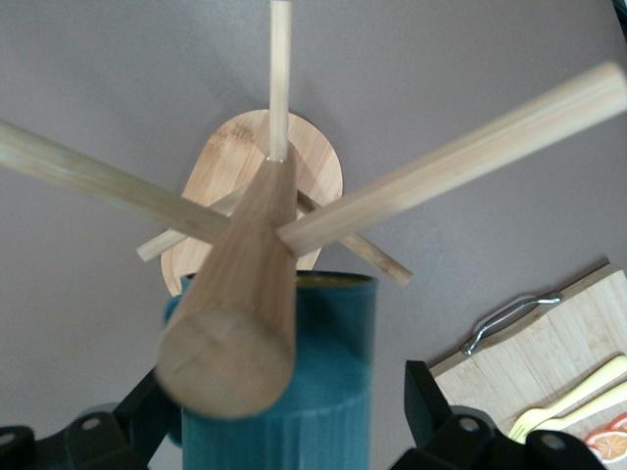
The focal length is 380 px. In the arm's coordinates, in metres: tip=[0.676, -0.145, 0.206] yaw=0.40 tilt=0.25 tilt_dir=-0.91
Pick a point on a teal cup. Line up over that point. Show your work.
Teal cup: at (316, 428)
Going straight down, the gripper lands at: (290, 233)
Offset right in the picture ≈ 0.008 m
Offset up in the picture ≈ 0.023 m (as if seen from straight overhead; perspective puts the point's pixel below the landing spot)
Picture right, in the arm's axes = (cos(yaw), sin(yaw)) = (cos(0.40), sin(0.40)) = (0.921, 0.389)
Picture up, in the arm's axes = (-sin(yaw), cos(yaw)) = (-0.389, 0.921)
Move = offset right * picture right + offset up * picture up = 0.008 * (0.921, 0.389) + 0.023 * (-0.389, 0.921) = (-0.002, 0.024) m
New position = tip + move = (0.676, -0.145) + (-0.002, 0.024) = (0.674, -0.121) m
Length of the move = sqrt((-0.002)^2 + 0.024^2) = 0.024 m
Lined up already (within 0.02 m)? 0.024 >= 0.02, so no
